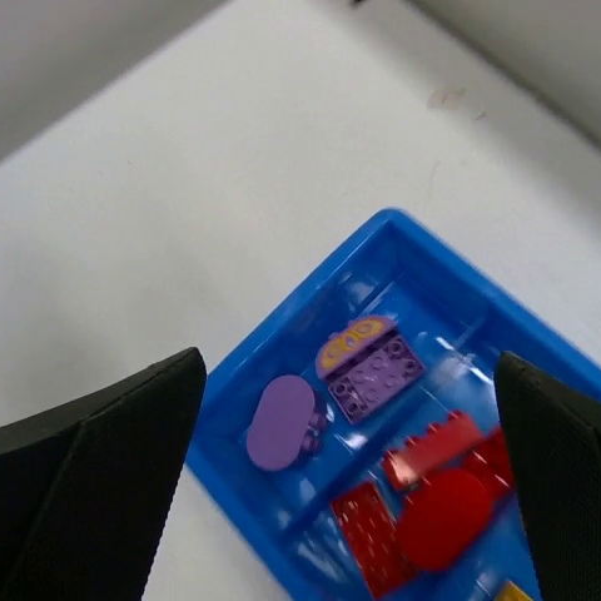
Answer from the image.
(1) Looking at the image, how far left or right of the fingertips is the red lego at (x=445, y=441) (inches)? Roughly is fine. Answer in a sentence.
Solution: That's 2 inches to the right.
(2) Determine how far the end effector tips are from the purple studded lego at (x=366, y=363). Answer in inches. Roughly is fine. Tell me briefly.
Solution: roughly 8 inches
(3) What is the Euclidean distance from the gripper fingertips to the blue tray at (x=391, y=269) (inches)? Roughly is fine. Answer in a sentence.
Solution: I'd put it at 8 inches.
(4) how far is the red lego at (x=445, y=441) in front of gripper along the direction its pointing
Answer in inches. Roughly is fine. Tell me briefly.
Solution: 2 inches forward.
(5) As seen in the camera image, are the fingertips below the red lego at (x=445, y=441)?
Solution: No.
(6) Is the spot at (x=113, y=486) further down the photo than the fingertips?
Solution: Yes.
